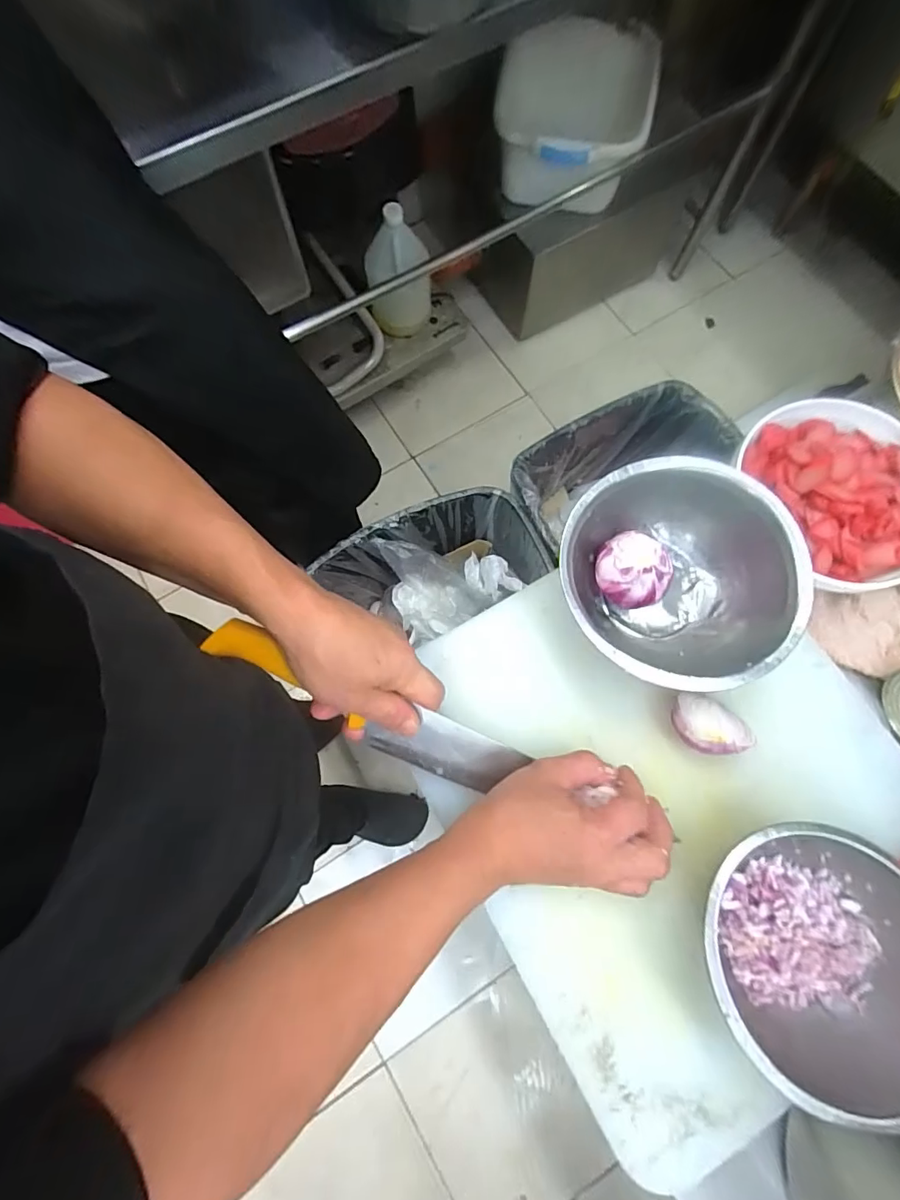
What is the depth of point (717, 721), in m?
0.36
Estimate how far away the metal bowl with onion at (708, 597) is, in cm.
38.3
